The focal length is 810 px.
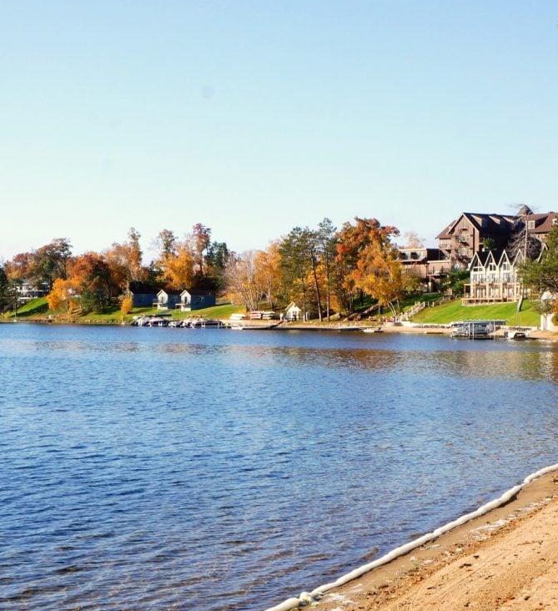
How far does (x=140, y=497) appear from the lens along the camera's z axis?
70.9 feet

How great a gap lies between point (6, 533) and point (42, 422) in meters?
18.6

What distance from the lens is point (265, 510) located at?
2017 centimetres

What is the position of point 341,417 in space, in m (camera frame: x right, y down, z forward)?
(2.92, 5.24, 37.86)

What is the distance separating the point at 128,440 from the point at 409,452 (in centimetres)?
1080

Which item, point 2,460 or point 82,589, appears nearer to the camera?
point 82,589

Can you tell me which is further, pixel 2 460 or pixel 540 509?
pixel 2 460

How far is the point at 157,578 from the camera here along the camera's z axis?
49.8 ft

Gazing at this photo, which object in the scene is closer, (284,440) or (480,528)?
(480,528)

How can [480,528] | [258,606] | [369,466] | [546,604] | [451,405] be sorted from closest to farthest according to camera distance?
[546,604], [258,606], [480,528], [369,466], [451,405]

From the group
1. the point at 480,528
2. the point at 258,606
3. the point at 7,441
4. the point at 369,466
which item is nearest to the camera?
the point at 258,606

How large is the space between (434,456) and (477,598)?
613 inches

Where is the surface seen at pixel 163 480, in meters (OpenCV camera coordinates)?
(-3.40, 5.12, 23.76)

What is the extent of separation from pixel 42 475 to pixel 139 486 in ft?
11.7

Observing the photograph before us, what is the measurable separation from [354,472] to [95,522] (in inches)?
340

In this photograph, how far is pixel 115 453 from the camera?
28.3 m

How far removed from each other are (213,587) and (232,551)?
214cm

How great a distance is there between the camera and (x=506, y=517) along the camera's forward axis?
1820 cm

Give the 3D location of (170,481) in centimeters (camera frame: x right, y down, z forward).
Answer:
(-316, 512, 2365)

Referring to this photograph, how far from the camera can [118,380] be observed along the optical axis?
5866cm

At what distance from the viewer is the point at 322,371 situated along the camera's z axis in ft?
211

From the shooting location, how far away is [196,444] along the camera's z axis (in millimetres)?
30132

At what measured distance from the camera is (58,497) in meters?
21.7
